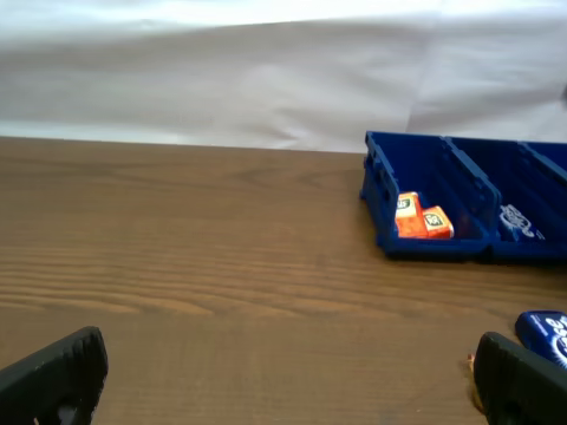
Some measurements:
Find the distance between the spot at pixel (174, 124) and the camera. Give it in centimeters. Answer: 59.1 centimeters.
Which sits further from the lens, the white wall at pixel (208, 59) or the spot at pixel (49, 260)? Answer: The white wall at pixel (208, 59).
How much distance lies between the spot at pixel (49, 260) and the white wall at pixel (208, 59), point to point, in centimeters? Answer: 33.7 centimeters.
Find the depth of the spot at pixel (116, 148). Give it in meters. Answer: 0.587 meters.
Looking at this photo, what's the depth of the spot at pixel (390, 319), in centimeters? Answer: 32.8 centimeters.
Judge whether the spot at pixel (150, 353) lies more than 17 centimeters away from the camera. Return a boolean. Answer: True
